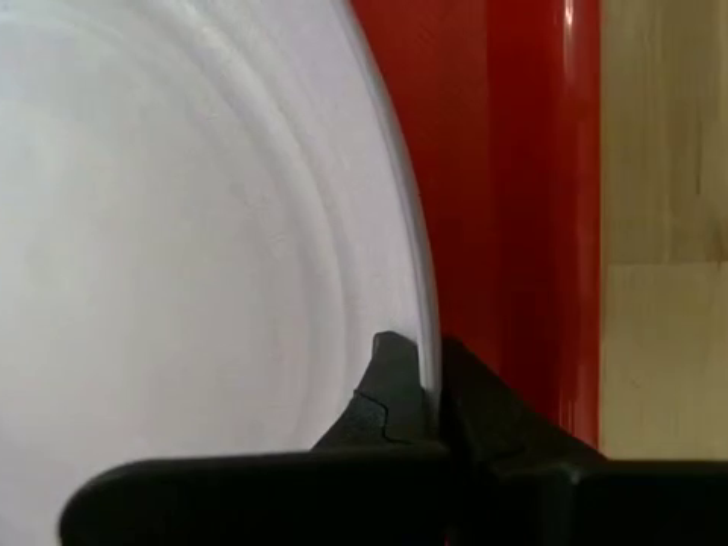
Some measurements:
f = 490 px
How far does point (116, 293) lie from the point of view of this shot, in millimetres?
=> 145mm
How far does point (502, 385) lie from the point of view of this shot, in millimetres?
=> 79mm
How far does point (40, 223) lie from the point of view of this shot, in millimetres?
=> 150mm
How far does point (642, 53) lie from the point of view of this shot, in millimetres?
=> 101mm
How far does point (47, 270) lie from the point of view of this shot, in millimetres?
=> 152mm
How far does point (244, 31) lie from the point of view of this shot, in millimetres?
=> 104mm
